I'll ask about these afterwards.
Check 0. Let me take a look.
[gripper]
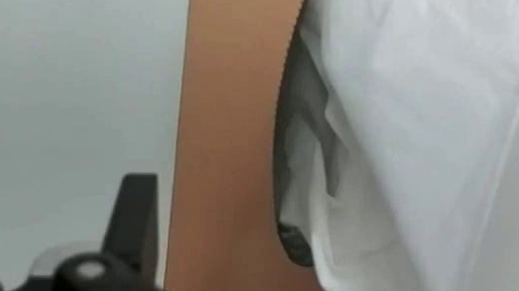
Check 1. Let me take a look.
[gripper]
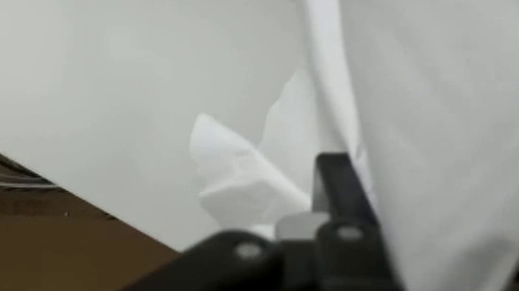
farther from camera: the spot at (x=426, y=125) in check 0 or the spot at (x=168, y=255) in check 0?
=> spot at (x=168, y=255) in check 0
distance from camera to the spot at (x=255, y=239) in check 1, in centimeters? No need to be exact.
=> 12
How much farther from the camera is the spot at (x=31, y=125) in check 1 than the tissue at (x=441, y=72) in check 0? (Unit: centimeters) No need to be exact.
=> 26
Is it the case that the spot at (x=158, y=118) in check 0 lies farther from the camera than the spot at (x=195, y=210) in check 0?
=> Yes.
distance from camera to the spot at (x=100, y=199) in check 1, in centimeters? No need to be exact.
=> 44
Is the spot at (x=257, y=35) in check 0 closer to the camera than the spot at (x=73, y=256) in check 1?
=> Yes.
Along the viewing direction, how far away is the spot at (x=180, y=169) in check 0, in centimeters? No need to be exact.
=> 29
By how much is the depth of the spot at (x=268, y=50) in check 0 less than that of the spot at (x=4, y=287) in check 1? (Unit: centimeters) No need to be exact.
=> 69
